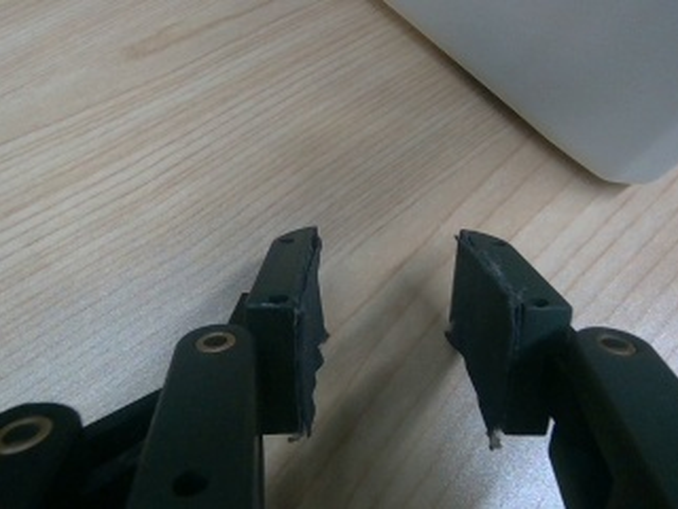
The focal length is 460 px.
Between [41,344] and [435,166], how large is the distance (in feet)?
0.352

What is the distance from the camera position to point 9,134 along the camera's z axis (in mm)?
125

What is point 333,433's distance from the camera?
99 millimetres

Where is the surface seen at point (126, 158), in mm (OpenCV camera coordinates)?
(-57, -26, 124)

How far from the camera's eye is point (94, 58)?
13.8 cm

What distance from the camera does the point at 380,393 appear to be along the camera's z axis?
10.3cm

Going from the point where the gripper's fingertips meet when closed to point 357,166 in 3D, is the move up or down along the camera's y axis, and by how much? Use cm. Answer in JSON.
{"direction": "up", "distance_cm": 3.1}

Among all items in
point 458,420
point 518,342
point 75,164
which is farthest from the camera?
point 75,164

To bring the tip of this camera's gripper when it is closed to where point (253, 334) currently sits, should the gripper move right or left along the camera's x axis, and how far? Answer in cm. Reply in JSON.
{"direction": "left", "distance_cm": 2.5}

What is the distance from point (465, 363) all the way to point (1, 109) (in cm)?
14.2

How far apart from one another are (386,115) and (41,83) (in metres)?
0.101

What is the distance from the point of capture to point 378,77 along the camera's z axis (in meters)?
0.141

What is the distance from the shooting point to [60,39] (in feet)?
0.459

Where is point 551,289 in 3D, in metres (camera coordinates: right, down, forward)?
(0.034, 0.006, 0.073)

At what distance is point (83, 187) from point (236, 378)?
0.085 meters

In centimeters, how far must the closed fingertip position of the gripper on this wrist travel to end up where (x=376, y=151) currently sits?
3.9

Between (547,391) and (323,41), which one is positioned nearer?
(547,391)

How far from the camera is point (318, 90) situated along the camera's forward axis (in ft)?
0.450

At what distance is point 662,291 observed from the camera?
11.7cm

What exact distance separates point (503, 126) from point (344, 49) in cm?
5.5

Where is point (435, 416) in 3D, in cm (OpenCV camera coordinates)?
(2.2, 3.6, 10.2)

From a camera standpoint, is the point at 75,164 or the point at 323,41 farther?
the point at 323,41

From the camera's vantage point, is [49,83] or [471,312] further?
[49,83]

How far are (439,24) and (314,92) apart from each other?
4.1cm

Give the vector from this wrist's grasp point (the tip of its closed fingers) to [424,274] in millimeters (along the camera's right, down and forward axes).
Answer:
(10, -1, 3)

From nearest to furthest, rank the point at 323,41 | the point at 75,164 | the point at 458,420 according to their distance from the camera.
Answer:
the point at 458,420
the point at 75,164
the point at 323,41

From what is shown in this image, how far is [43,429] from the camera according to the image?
0.187ft
